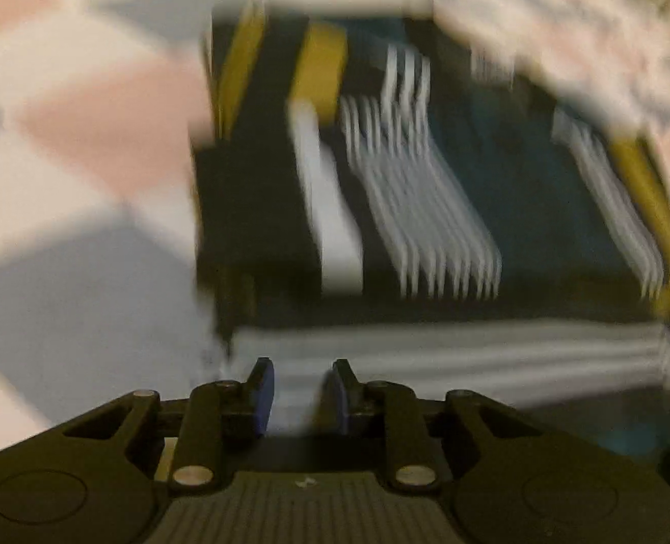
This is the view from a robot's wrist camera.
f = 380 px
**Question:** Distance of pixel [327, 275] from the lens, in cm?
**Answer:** 17.8 cm.

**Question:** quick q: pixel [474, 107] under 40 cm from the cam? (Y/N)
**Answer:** Y.

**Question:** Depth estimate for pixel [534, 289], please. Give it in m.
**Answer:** 0.206 m.

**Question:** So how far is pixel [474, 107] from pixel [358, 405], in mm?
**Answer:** 254 mm.

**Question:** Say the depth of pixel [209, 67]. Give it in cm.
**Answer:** 22.2 cm.

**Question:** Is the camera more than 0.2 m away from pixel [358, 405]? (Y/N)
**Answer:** N.

